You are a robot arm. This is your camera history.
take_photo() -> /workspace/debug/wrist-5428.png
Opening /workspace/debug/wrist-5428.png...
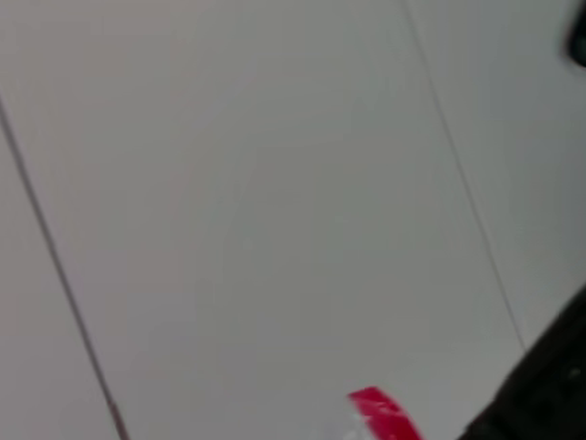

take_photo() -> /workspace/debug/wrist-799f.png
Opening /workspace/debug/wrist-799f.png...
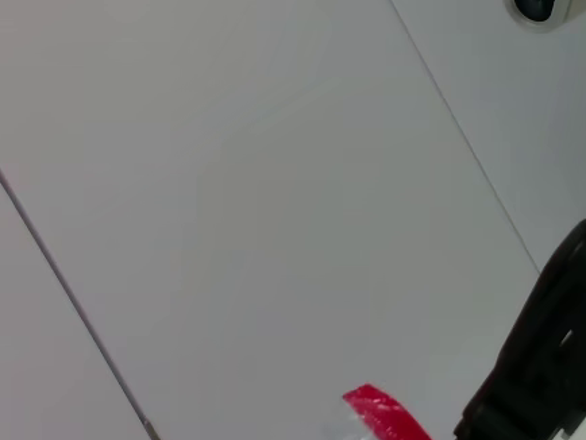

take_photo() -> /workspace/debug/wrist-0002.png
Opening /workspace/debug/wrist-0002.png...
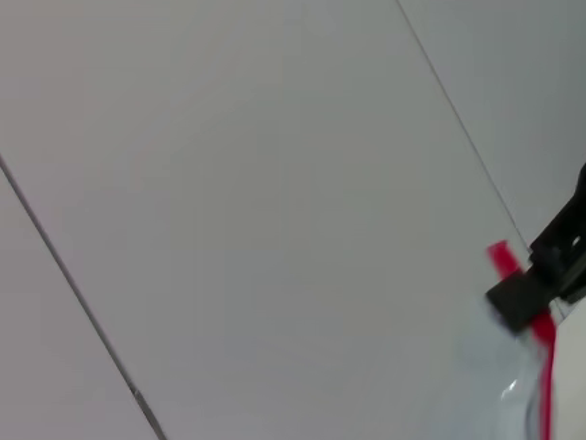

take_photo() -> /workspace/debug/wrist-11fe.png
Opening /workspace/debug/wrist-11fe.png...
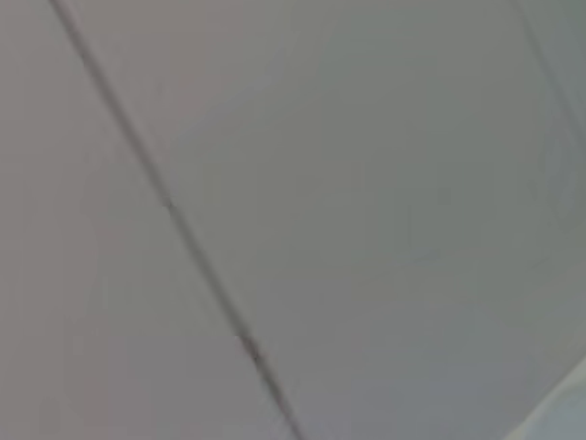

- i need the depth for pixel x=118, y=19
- 456 mm
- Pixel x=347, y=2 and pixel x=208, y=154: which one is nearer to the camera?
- pixel x=208, y=154
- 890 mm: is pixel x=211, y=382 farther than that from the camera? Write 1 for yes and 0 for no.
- 0
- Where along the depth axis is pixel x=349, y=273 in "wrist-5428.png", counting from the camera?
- 576 mm
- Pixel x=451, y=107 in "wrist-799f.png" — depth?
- 696 mm
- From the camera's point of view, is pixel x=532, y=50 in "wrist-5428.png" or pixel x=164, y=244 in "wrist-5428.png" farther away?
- pixel x=532, y=50 in "wrist-5428.png"
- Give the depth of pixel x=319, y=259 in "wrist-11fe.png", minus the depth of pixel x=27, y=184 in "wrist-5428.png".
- 87 mm
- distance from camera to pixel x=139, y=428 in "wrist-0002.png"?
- 450 mm
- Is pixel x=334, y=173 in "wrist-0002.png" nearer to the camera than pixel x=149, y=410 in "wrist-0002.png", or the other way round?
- pixel x=149, y=410 in "wrist-0002.png"
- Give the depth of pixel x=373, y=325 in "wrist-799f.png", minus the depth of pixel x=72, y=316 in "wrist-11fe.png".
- 163 mm
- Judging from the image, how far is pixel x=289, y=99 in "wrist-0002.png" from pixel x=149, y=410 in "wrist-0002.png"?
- 238 mm
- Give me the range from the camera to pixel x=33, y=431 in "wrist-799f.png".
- 405 mm
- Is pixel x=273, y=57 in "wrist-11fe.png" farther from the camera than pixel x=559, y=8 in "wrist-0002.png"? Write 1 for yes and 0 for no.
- 0
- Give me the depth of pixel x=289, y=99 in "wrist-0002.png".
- 577 mm
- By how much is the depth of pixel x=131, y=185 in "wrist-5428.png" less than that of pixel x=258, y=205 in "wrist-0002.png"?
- 80 mm
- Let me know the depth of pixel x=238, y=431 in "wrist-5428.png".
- 495 mm
